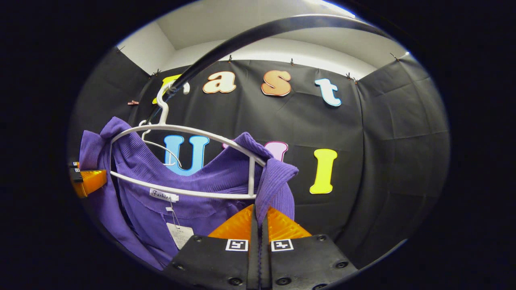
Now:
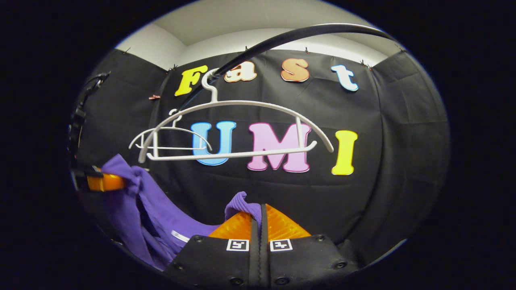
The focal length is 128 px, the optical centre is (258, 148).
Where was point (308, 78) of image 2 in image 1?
[289, 92]
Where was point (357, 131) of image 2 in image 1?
[337, 149]
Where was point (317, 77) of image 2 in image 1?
[299, 91]
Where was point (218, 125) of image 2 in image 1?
[191, 139]
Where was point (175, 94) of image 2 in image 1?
[153, 102]
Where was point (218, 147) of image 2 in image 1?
[190, 163]
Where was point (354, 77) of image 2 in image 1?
[338, 91]
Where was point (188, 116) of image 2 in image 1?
hidden
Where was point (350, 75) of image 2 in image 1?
[334, 89]
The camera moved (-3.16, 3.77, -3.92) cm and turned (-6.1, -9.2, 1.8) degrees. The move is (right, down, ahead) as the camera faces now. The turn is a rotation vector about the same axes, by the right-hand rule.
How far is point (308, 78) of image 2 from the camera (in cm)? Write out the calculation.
Match in image 1: (289, 92)
Lens distortion: too large to triangulate
Depth ≈ 67.7 cm
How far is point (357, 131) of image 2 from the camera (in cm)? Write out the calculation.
Match in image 1: (337, 149)
Lens distortion: too large to triangulate
Depth ≈ 62.5 cm
